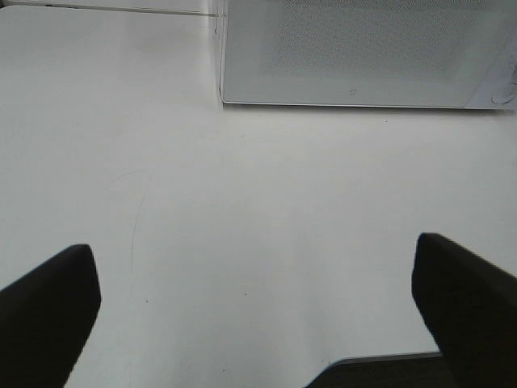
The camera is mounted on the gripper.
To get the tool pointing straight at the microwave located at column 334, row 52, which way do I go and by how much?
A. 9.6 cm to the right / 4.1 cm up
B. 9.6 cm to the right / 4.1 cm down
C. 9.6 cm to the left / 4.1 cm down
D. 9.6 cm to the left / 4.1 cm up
A.
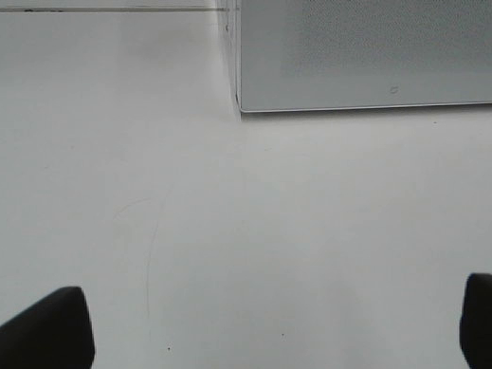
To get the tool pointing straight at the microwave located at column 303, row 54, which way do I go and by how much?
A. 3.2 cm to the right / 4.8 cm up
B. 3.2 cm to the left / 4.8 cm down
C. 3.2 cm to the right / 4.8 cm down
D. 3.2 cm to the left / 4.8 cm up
A.
